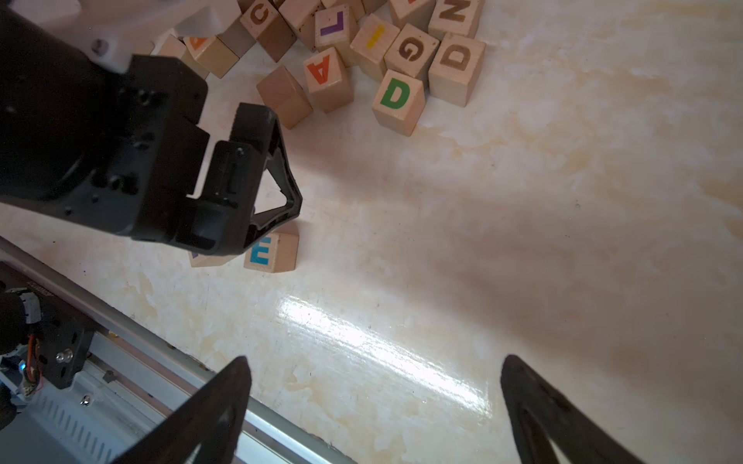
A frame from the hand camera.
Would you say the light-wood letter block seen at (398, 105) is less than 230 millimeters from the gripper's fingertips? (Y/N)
Y
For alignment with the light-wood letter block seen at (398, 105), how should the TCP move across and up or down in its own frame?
18 millimeters to the right, 77 millimeters up
